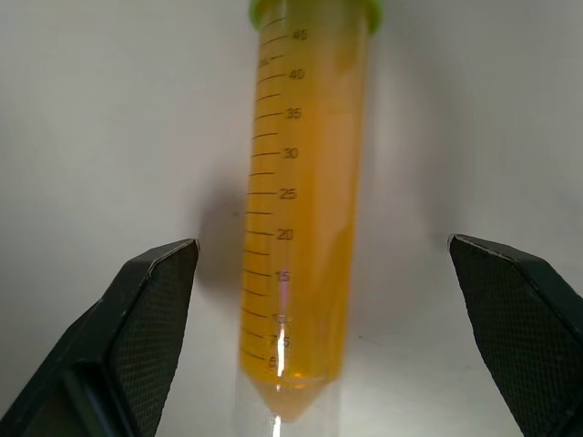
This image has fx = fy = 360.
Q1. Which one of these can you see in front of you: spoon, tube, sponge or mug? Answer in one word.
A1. Tube

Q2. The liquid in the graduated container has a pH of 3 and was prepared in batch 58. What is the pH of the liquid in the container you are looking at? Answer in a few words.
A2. A pH of 3

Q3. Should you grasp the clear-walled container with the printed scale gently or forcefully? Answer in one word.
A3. Gently

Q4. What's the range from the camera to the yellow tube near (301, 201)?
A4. 8.8 centimeters

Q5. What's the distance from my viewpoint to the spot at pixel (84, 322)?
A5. 6.0 centimeters

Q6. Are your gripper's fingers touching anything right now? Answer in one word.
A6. No

